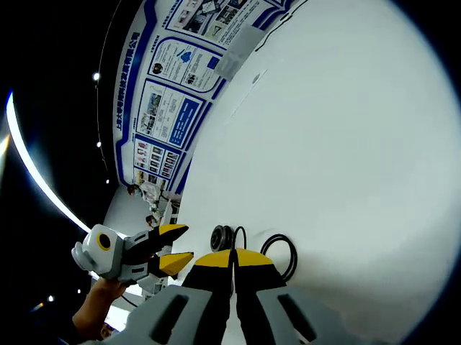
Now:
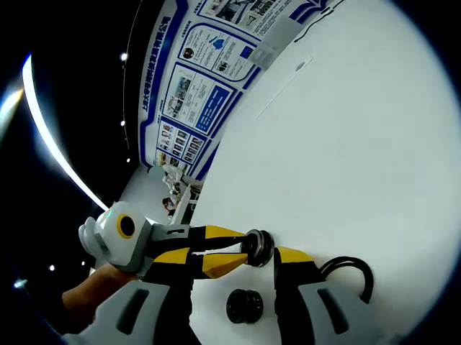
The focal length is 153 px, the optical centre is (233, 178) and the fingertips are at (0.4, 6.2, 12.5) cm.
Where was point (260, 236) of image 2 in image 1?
[222, 229]
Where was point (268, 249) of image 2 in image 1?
[229, 239]
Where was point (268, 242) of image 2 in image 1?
[229, 234]
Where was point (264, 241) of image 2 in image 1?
[226, 233]
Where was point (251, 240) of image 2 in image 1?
[217, 233]
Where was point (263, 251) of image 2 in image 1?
[225, 241]
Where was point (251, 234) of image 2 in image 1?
[217, 229]
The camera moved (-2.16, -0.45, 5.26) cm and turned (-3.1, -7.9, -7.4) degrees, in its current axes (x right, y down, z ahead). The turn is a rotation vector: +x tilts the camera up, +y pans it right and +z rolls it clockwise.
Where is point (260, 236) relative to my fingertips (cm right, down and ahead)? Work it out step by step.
In image 1: (222, 229)
Lens distortion: too large to triangulate
Estimated depth ≈ 15.1 cm
Right of the camera ≈ 2.8 cm
Down from the camera ≈ 6.1 cm
Offset = (right, down, depth) − fingertips = (2.8, 6.1, 15.1) − (0.4, 6.2, 12.5) = (2.4, -0.1, 2.6) cm
Would the fingertips close on that exact spot? no
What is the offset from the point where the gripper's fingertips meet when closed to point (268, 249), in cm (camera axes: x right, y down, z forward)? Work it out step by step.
In image 1: (229, 239)
Lens distortion: too large to triangulate
Estimated depth ≈ 14.3 cm
Right of the camera ≈ 3.6 cm
Down from the camera ≈ 7.4 cm
Offset = (right, down, depth) − fingertips = (3.6, 7.4, 14.3) − (0.4, 6.2, 12.5) = (3.2, 1.2, 1.8) cm
Would the fingertips close on that exact spot? no
